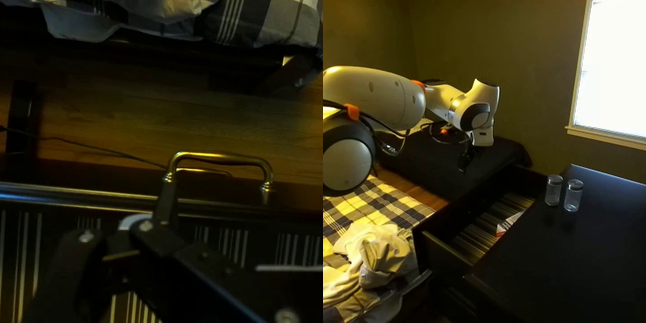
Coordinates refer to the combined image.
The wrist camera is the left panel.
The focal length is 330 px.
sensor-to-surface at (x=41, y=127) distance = 1.42 m
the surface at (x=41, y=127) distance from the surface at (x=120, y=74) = 0.39 m
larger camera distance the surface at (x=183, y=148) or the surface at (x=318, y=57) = the surface at (x=183, y=148)
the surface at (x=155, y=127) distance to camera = 1.38 m
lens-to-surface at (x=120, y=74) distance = 1.38 m
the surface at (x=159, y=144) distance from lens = 1.39 m
